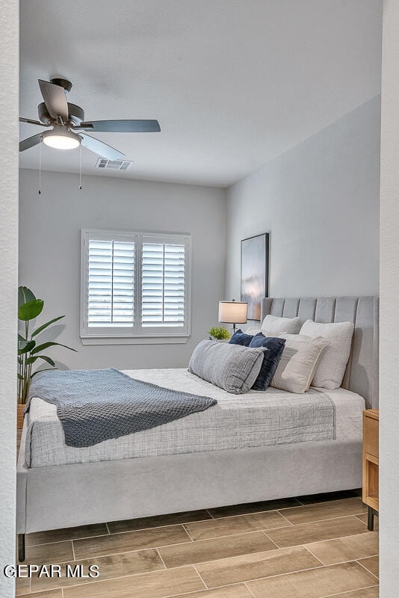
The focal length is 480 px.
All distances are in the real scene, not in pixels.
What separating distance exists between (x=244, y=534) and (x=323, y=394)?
1.06 m

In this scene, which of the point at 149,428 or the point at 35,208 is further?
the point at 35,208

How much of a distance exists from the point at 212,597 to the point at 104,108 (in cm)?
337

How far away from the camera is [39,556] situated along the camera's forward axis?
2.39 m

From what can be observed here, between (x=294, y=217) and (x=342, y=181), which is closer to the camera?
(x=342, y=181)

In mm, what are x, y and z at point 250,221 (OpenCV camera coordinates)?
(602, -909, 5586)

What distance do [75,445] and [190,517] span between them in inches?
35.2

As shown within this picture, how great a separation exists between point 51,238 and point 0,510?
5.07m

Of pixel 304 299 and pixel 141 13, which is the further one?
pixel 304 299

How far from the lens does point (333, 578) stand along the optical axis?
7.25 ft

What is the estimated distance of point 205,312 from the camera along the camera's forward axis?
6312mm

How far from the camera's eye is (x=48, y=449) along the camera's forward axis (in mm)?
2471

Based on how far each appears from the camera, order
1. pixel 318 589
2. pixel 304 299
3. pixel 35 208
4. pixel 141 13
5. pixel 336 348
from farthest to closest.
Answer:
pixel 35 208, pixel 304 299, pixel 336 348, pixel 141 13, pixel 318 589

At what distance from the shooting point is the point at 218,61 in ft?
9.87

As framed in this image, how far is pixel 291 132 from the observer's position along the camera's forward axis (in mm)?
4230

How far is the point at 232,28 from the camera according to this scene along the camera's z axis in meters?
2.64

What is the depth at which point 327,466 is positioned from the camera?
9.96ft

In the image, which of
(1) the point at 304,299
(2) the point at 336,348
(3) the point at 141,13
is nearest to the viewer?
(3) the point at 141,13

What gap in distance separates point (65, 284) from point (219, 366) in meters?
2.97

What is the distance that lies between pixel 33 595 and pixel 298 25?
3114 millimetres

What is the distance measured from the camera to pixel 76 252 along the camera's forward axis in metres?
5.75

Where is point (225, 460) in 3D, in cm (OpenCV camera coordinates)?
(15, 95, 279)

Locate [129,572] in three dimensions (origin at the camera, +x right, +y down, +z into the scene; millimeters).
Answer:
(-331, 1296, 2254)
